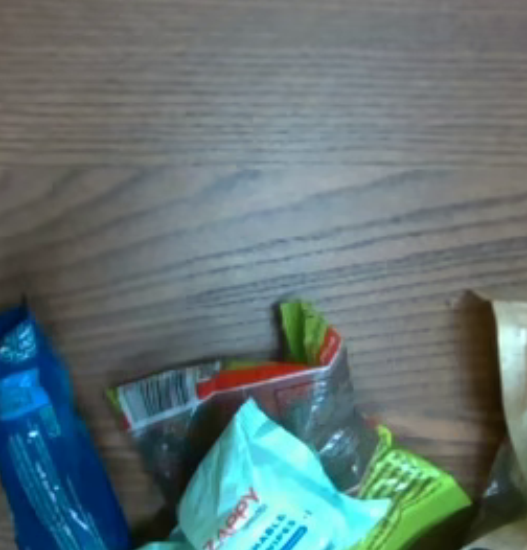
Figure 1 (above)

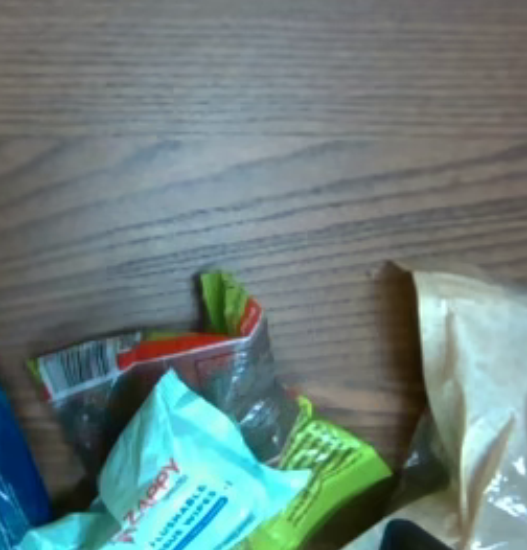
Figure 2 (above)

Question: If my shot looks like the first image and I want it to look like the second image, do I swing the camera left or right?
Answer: Right

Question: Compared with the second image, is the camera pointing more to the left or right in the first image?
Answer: Left

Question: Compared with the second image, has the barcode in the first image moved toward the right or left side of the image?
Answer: Right

